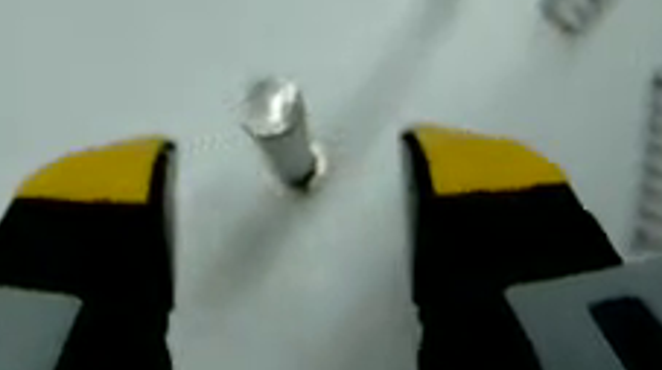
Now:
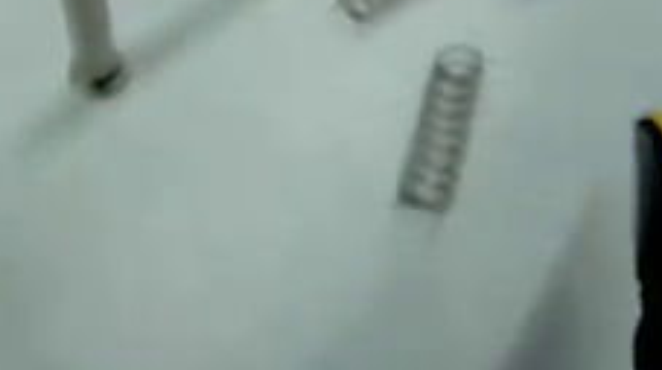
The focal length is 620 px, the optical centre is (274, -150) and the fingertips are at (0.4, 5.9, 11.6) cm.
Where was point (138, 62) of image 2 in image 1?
[340, 143]
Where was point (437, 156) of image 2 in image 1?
out of view
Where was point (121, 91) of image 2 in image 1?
[327, 184]
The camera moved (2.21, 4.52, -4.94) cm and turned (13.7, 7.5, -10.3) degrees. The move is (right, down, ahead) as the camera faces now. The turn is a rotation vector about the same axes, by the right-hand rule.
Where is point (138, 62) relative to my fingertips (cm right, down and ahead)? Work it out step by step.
Same point in image 1: (340, 143)
Lens distortion: noticeable, but triangulation still works here
Without the rotation = (340, 143) rotated by (-13.7, -7.5, 10.3) degrees = (186, 352)
Parallax in y = 352 - 62 = 290 px
Pixels from centre = 352 - (-150) = 502 px
Depth = (focal length * move down - pixels from centre * move ahead) / parallax = (620 * 4.52 - 502 * (-4.94)) / 290 = (2802.4 - (-2479.88)) / 290 = 5282.28 / 290 = 18.2 cm
Right of the camera ~ -4.2 cm
Down from the camera ~ 6.6 cm
From the fingertips = (right, down, depth) - fingertips = (-4.2, 6.6, 18.2) - (0.4, 5.9, 11.6) = (-4.6, 0.7, 6.6) cm
Would the fingertips close on that exact spot? no
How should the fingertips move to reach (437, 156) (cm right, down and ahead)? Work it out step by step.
Same point in image 1: out of view, so can't triangulate
Depth by eye ~ 15.6 cm
Right of the camera ~ 4.6 cm
Down from the camera ~ 8.7 cm
From the fingertips = (right, down, depth) - fingertips = (4.6, 8.7, 15.6) - (0.4, 5.9, 11.6) = (4.2, 2.8, 4.0) cm
Would the fingertips close on that exact spot? no
